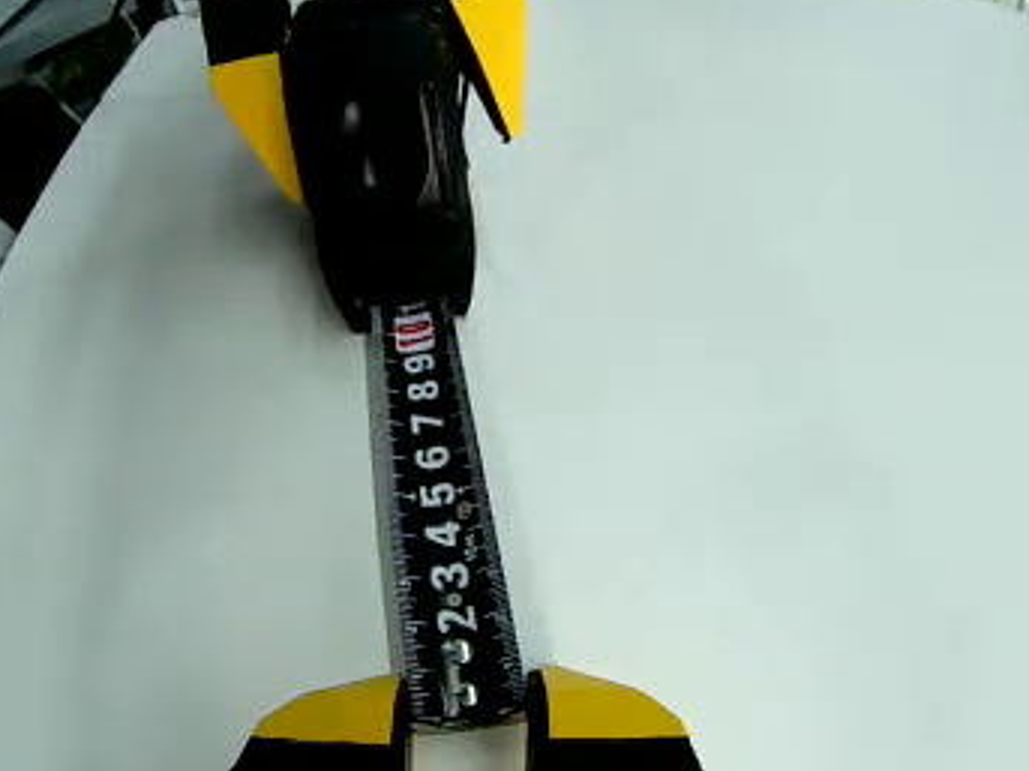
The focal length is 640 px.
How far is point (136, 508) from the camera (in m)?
0.16
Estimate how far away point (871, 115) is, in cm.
23.9
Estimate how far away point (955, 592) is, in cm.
12.0
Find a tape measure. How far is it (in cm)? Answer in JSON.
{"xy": [460, 661], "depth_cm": 11.6}
